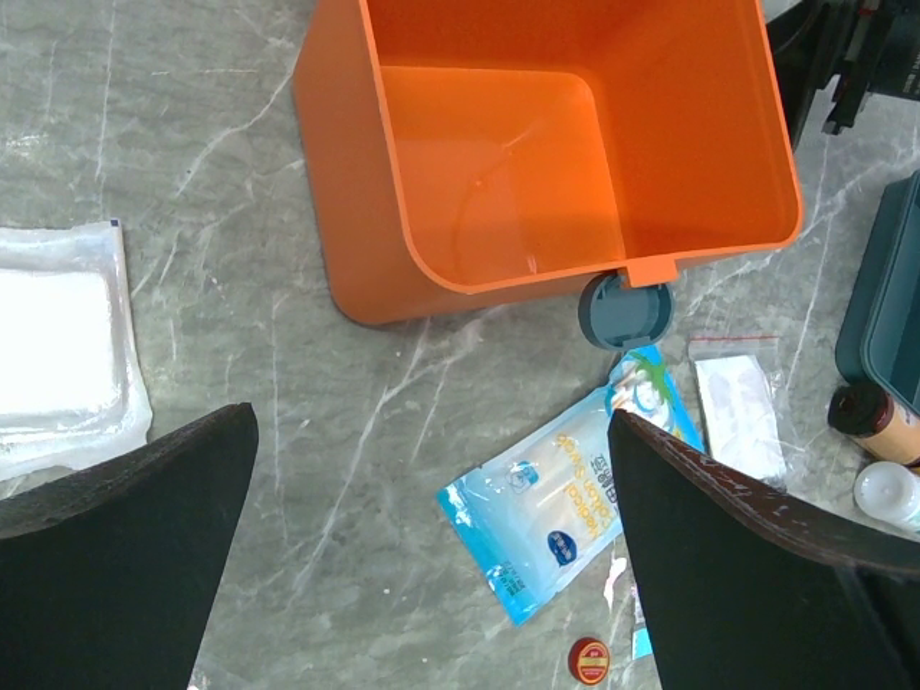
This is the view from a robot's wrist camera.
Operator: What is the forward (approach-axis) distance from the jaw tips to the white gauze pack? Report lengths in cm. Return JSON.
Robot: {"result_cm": 6.6}
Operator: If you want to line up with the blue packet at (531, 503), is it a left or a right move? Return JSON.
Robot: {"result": "right"}
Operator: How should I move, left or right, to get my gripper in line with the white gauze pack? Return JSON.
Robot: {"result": "left"}
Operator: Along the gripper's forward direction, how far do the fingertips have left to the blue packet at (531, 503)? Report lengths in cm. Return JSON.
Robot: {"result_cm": 7.5}
